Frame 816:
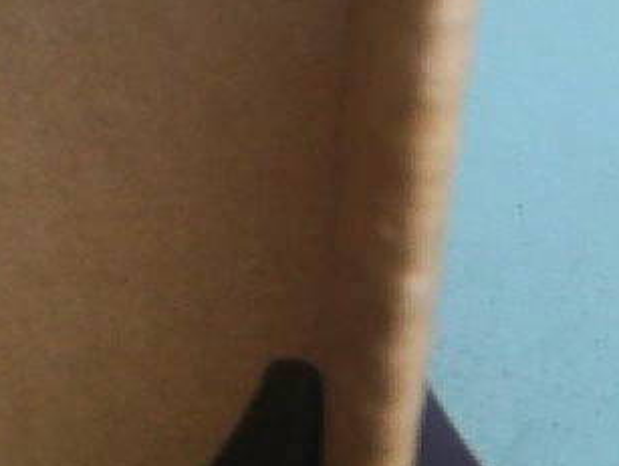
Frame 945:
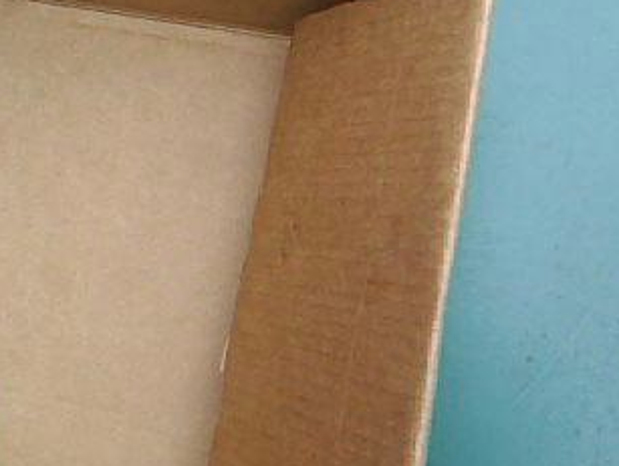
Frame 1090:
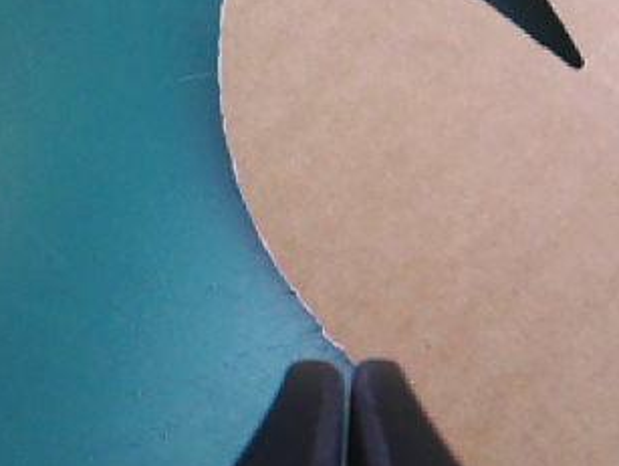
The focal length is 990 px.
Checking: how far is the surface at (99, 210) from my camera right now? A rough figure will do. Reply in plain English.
0.29 m.

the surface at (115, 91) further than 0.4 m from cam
no

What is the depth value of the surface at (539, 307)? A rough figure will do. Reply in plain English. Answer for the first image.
Looks like 0.41 m.

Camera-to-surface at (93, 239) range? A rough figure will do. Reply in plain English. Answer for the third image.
Around 0.29 m.

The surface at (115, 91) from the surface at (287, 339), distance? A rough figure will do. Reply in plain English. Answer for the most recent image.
Around 0.09 m.

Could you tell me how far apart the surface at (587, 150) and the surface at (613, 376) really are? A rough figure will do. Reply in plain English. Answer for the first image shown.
Roughly 0.10 m in a straight line.

